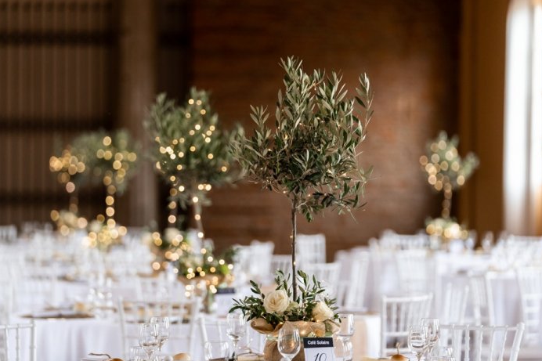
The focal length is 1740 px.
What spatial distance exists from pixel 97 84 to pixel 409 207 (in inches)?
194

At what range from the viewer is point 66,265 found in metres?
16.9

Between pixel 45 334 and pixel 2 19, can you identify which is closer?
pixel 45 334

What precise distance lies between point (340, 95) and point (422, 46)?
1822 cm

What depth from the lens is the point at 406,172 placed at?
24872mm

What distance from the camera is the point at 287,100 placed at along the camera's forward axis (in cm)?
683

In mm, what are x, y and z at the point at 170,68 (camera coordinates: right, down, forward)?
(-1481, -1648, 25544)

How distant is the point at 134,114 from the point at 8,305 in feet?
43.1

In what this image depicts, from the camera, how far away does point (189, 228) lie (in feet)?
79.6

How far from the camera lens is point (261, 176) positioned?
6.93 meters

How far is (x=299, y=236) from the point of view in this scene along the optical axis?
22.5 meters

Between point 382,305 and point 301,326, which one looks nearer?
point 301,326

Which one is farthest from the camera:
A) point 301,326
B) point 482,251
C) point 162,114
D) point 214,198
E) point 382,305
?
point 214,198

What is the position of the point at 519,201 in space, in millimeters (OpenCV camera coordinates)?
(3201, 272, 22357)

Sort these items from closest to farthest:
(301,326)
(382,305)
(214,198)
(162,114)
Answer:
(301,326), (382,305), (162,114), (214,198)

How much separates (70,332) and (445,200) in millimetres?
15273

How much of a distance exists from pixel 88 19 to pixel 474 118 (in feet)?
19.4

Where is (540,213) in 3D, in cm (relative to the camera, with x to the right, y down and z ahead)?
(331, 40, 2137)

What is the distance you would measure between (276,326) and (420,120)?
18632mm

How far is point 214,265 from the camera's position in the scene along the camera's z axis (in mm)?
11393

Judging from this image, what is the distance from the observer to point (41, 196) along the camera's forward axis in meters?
25.5

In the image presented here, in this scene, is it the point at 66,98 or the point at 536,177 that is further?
the point at 66,98

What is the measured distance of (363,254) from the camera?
18617 mm
